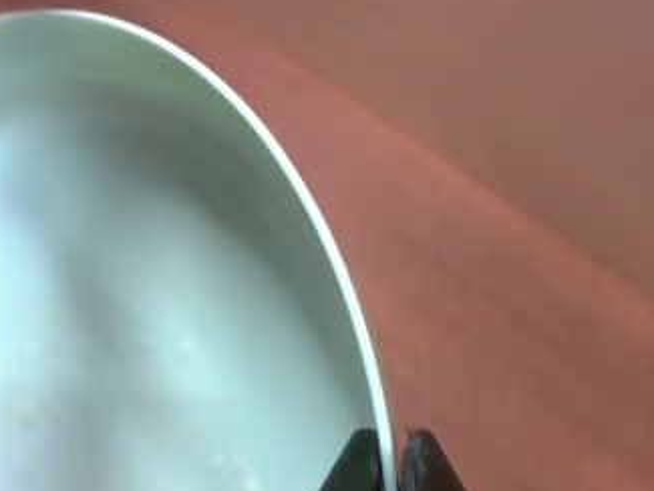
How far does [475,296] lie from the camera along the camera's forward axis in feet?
1.340

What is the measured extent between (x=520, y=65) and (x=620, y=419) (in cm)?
23.6

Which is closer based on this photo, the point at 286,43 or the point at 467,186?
the point at 467,186

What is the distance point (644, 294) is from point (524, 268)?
90mm

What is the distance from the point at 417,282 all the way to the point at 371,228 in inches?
2.05

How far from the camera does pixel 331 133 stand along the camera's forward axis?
1.661 ft

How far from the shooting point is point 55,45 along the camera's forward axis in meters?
0.151

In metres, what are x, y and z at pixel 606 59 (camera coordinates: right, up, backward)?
(0.175, 0.116, -0.388)

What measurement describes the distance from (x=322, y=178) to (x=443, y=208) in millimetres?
89

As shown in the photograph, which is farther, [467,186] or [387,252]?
[467,186]

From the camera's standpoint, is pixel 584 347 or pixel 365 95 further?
pixel 365 95

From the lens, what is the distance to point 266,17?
57.6 centimetres

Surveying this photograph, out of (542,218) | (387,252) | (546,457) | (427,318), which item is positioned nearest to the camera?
(546,457)

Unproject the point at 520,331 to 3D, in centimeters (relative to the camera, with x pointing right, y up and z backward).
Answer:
(11.9, -5.2, -39.4)

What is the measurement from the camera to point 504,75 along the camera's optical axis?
17.40 inches

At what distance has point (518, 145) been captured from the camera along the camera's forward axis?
459 mm

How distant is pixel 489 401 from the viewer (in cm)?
35.3

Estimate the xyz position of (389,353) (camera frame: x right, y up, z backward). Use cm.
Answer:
(3.6, -6.0, -36.5)

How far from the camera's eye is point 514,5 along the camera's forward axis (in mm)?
414

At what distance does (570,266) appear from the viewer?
44.7 cm

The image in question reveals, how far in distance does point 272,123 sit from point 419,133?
0.116 m

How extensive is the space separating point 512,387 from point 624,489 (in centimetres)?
7.7

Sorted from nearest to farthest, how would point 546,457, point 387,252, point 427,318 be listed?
point 546,457 < point 427,318 < point 387,252
